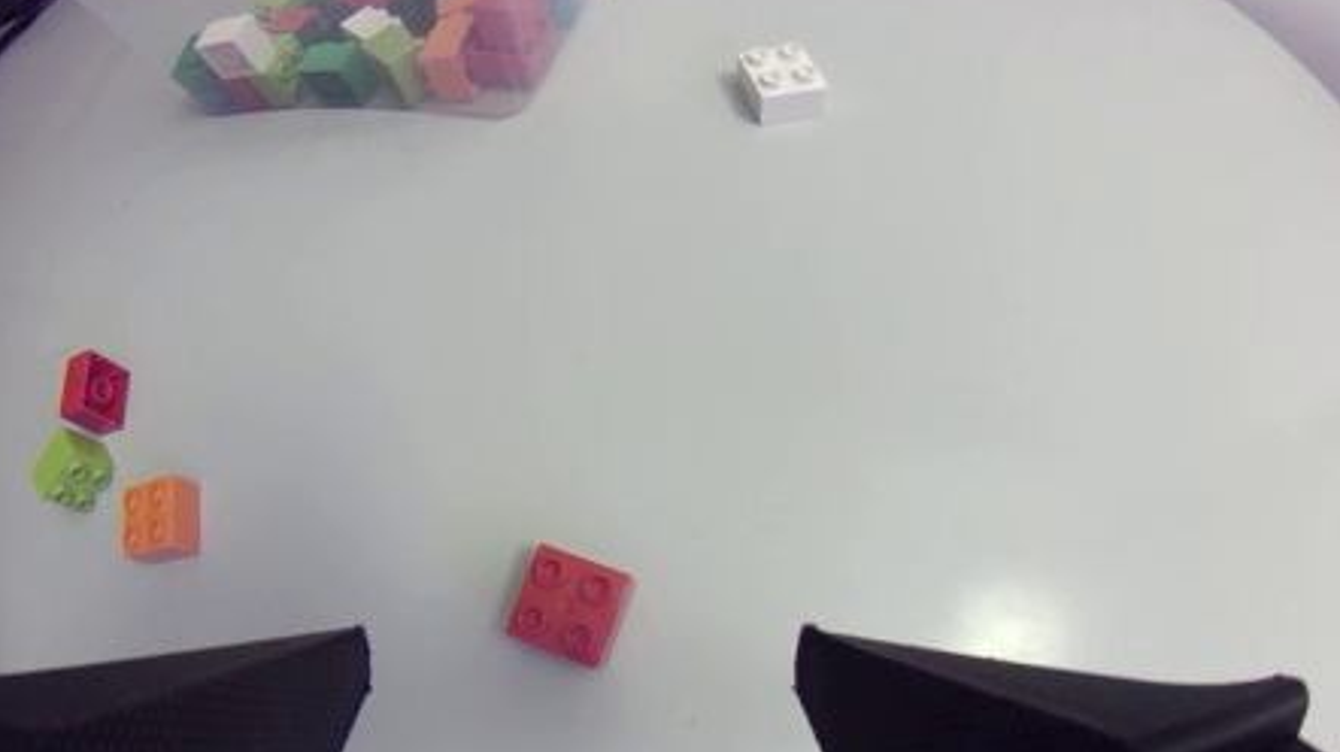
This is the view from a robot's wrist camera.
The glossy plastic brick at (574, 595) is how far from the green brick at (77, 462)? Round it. approx 9 in
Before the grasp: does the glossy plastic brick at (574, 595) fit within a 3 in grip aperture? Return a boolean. True
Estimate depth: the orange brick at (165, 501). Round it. The depth is 10 in.
